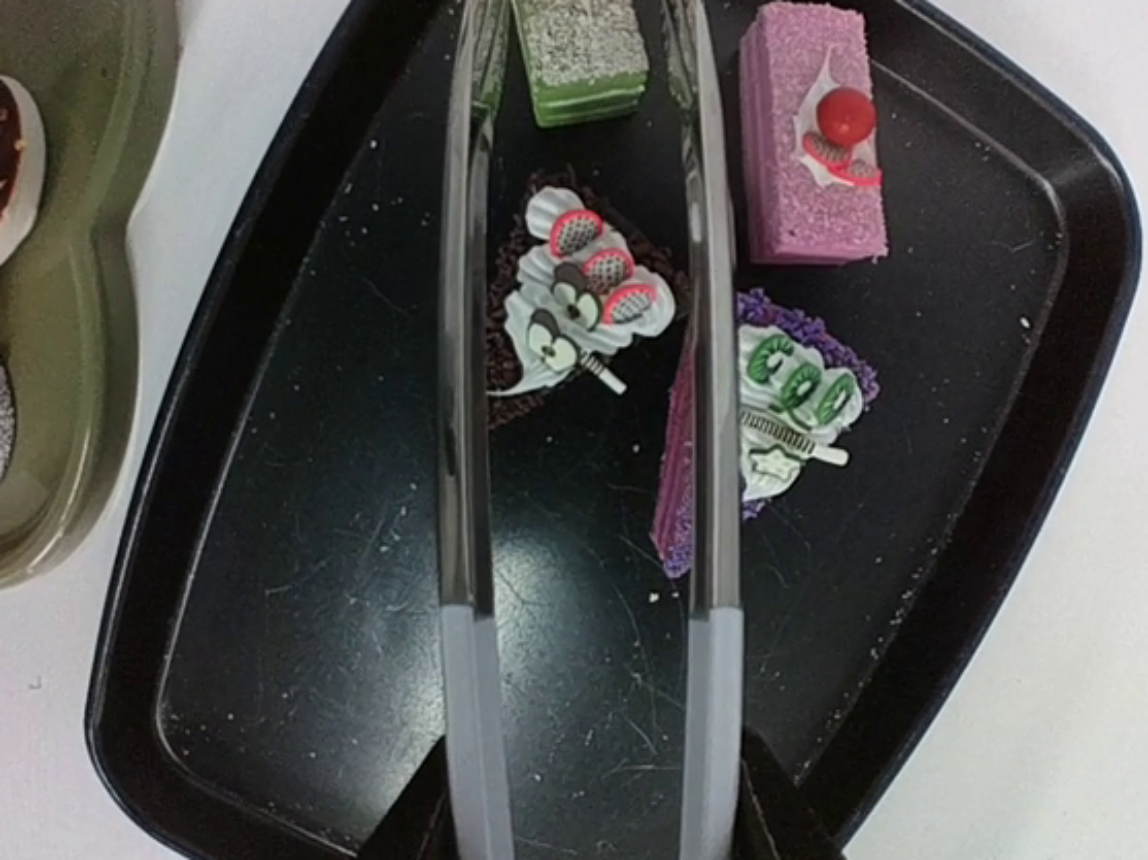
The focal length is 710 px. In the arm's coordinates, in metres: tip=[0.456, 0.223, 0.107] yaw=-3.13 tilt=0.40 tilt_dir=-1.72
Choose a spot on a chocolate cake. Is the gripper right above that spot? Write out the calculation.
Chocolate cake: at (578, 302)
Going straight down, the gripper lands at: (573, 562)
Error right in the image: about 0.001 m
Error up in the image: about 0.070 m
Image right, in the arm's axes = (cos(yaw), sin(yaw)) = (cos(-3.13), sin(-3.13)) = (-1.000, -0.012)
Image up, in the arm's axes = (-sin(yaw), cos(yaw)) = (0.012, -1.000)
Move = error right * image right + error up * image up = 0.001 * (-1.000, -0.012) + 0.070 * (0.012, -1.000) = (0.000, -0.070) m
Target = tip + move = (0.456, 0.223) + (0.000, -0.070) = (0.456, 0.153) m
Length of the move = sqrt(0.000^2 + (-0.070)^2) = 0.070 m
Lined up (within 0.02 m)? 0.070 >= 0.02, so no
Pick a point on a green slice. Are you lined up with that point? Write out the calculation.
Green slice: at (578, 23)
Going straight down, the gripper lands at: (573, 562)
Error right in the image: about 0.002 m
Error up in the image: about 0.138 m
Image right, in the arm's axes = (cos(yaw), sin(yaw)) = (cos(-3.13), sin(-3.13)) = (-1.000, -0.012)
Image up, in the arm's axes = (-sin(yaw), cos(yaw)) = (0.012, -1.000)
Move = error right * image right + error up * image up = 0.002 * (-1.000, -0.012) + 0.138 * (0.012, -1.000) = (0.000, -0.138) m
Target = tip + move = (0.456, 0.223) + (0.000, -0.138) = (0.456, 0.085) m
Length of the move = sqrt(0.000^2 + (-0.138)^2) = 0.138 m
Lined up (within 0.02 m)? 0.138 >= 0.02, so no
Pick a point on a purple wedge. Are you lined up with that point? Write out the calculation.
Purple wedge: at (773, 405)
Going straight down, the gripper lands at: (573, 562)
Error right in the image: about 0.046 m
Error up in the image: about 0.046 m
Image right, in the arm's axes = (cos(yaw), sin(yaw)) = (cos(-3.13), sin(-3.13)) = (-1.000, -0.012)
Image up, in the arm's axes = (-sin(yaw), cos(yaw)) = (0.012, -1.000)
Move = error right * image right + error up * image up = 0.046 * (-1.000, -0.012) + 0.046 * (0.012, -1.000) = (-0.045, -0.047) m
Target = tip + move = (0.456, 0.223) + (-0.045, -0.047) = (0.411, 0.176) m
Length of the move = sqrt((-0.045)^2 + (-0.047)^2) = 0.065 m
Lined up (within 0.02 m)? 0.065 >= 0.02, so no
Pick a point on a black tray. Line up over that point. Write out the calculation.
Black tray: at (330, 590)
Going straight down, the gripper lands at: (573, 562)
Error right in the image: about -0.073 m
Error up in the image: about -0.009 m
Image right, in the arm's axes = (cos(yaw), sin(yaw)) = (cos(-3.13), sin(-3.13)) = (-1.000, -0.012)
Image up, in the arm's axes = (-sin(yaw), cos(yaw)) = (0.012, -1.000)
Move = error right * image right + error up * image up = -0.073 * (-1.000, -0.012) + (-0.009) * (0.012, -1.000) = (0.073, 0.010) m
Target = tip + move = (0.456, 0.223) + (0.073, 0.010) = (0.529, 0.233) m
Length of the move = sqrt(0.073^2 + 0.010^2) = 0.074 m
Already lined up (within 0.02 m)? 0.074 >= 0.02, so no
